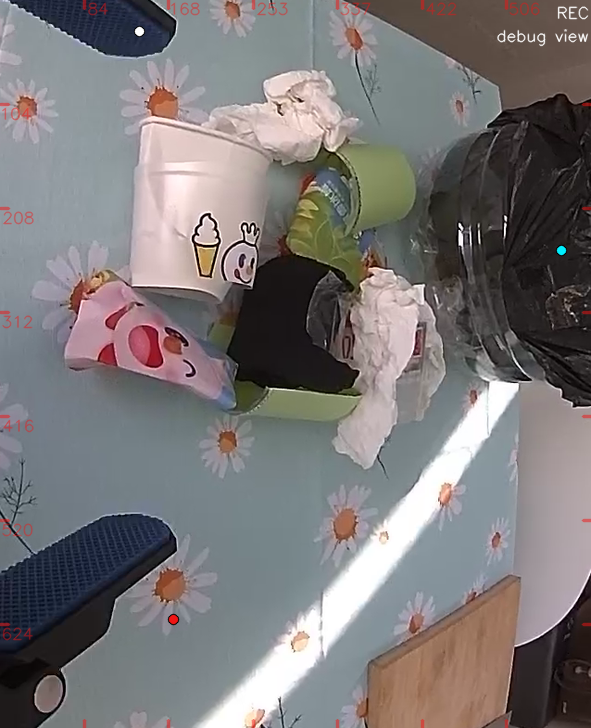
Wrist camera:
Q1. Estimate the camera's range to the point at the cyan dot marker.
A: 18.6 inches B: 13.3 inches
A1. B

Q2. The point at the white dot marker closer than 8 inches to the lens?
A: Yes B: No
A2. A

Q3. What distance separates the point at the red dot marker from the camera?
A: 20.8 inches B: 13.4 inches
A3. B

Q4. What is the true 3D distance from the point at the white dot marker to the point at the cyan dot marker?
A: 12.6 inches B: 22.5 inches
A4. A

